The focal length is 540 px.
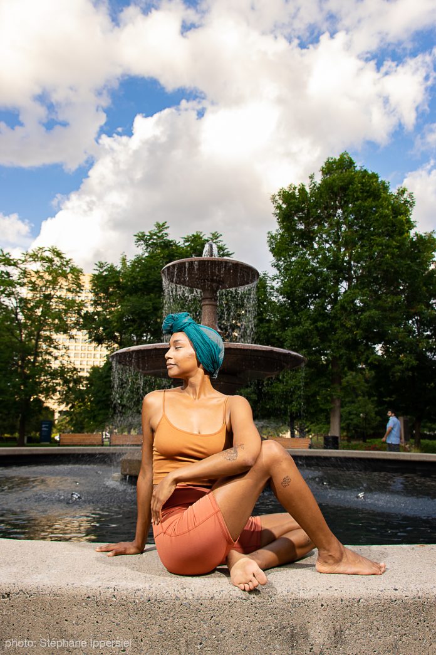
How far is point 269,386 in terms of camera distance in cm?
2833

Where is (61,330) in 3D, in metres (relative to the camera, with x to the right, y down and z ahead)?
(-8.91, 0.20, 30.56)

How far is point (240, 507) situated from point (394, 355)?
25138 millimetres

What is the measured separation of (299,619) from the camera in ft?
6.57

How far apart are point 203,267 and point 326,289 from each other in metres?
15.6

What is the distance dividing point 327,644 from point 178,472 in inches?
36.3

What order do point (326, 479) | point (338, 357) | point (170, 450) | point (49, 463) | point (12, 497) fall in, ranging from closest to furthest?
1. point (170, 450)
2. point (12, 497)
3. point (326, 479)
4. point (49, 463)
5. point (338, 357)

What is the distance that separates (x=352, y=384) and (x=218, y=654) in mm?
29757

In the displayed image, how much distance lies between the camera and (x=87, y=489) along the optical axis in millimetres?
8914

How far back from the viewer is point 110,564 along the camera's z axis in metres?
2.41

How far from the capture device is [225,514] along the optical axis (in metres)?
2.34

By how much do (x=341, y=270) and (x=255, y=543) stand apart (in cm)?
2495

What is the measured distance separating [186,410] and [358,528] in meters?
4.21

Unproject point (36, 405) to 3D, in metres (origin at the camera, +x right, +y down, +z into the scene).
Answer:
(-10.04, 4.30, 29.58)

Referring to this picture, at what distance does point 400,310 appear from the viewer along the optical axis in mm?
25953

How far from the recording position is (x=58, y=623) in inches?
78.6

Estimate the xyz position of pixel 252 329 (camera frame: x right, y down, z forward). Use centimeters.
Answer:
(183, 8, 2817)

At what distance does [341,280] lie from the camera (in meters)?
26.8

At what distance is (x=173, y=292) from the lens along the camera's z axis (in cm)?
2352

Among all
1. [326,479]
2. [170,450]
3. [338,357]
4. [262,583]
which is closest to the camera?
[262,583]

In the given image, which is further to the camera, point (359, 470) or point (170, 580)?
point (359, 470)

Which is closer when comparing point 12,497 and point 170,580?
point 170,580
